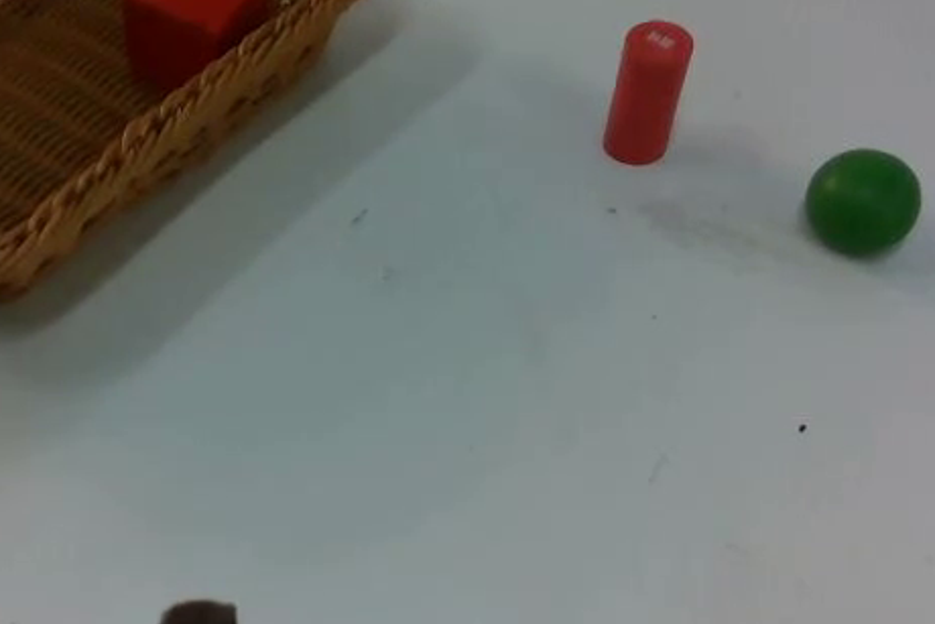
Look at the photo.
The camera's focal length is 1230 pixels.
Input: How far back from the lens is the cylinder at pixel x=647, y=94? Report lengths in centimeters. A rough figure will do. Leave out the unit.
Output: 55
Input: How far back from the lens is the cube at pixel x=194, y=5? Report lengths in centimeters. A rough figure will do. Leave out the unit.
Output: 56
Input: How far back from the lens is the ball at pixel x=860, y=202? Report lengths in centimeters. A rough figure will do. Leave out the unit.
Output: 51
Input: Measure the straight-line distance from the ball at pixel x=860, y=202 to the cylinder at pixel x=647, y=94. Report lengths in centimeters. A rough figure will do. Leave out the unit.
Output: 10
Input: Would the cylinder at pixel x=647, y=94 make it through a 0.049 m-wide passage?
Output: Yes
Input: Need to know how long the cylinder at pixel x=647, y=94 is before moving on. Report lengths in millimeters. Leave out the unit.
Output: 65
